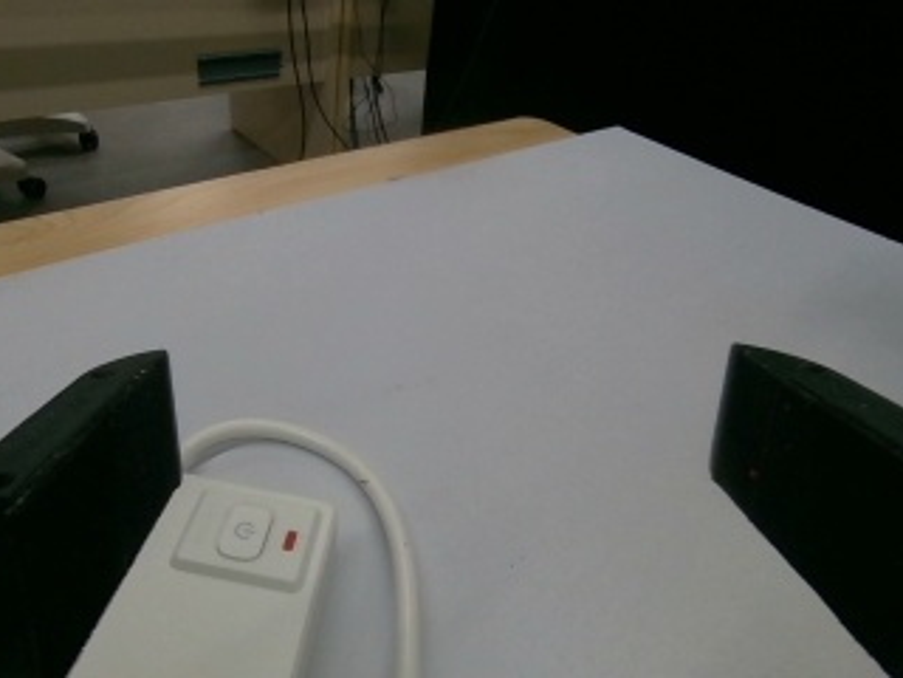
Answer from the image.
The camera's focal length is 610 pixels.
**Question:** From this photo, how wide is the power button?
**Answer:** Approximately 0.014 metres

**Question:** Find the distance between the power button and the camera.
**Answer:** Approximately 0.187 metres

